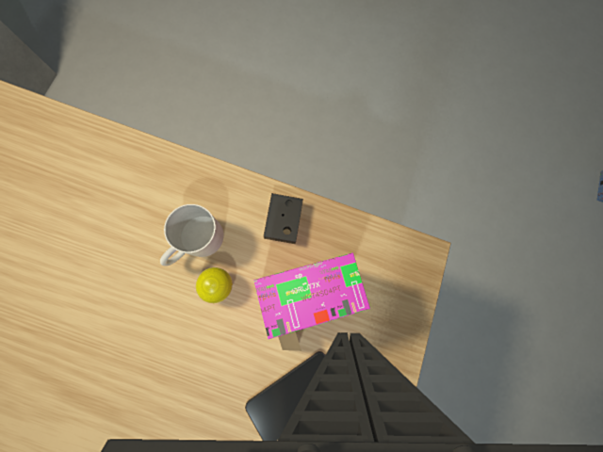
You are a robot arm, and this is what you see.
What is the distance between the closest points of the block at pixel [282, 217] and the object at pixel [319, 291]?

5 centimetres

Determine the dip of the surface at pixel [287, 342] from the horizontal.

62 deg

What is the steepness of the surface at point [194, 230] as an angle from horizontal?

0 deg

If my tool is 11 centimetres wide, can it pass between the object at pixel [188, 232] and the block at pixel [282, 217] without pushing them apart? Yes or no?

No

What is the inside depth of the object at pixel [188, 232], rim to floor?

7 centimetres

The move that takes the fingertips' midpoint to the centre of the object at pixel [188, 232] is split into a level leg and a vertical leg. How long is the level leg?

19 centimetres

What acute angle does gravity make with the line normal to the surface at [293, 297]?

0 deg

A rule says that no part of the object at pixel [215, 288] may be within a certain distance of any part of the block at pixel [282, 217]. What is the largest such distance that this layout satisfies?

8 centimetres

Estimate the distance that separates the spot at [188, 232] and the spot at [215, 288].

12 centimetres

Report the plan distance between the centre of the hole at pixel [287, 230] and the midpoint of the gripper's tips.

11 centimetres

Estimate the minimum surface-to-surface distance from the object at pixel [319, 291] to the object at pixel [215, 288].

5 centimetres

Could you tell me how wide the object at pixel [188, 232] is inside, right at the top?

7 centimetres

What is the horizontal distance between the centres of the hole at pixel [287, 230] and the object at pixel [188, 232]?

15 centimetres

